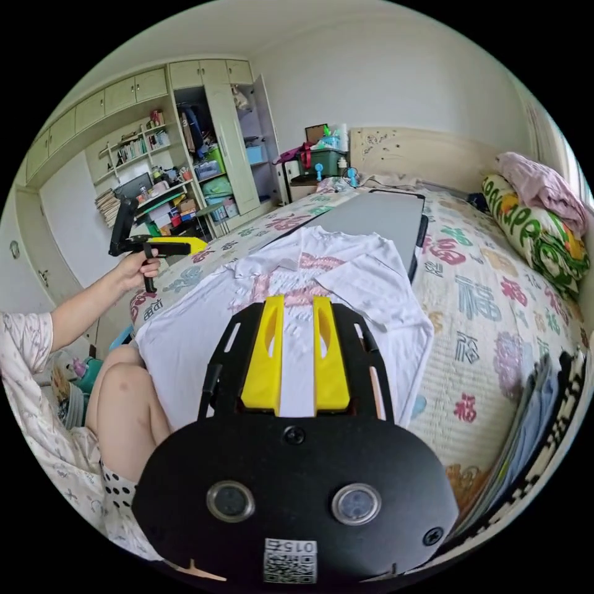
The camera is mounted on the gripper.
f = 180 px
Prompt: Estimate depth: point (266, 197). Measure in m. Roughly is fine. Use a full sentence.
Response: Point (266, 197) appears at a camera distance of 2.41m.

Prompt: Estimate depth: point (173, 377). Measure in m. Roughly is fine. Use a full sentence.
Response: Point (173, 377) appears at a camera distance of 0.25m.

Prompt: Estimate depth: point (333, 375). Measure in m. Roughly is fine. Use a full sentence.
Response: Point (333, 375) appears at a camera distance of 0.07m.

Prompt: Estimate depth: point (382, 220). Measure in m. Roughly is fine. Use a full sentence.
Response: Point (382, 220) appears at a camera distance of 0.56m.

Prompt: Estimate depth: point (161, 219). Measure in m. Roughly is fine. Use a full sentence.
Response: Point (161, 219) appears at a camera distance of 1.59m.

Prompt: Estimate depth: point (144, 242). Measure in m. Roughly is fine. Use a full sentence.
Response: Point (144, 242) appears at a camera distance of 0.26m.

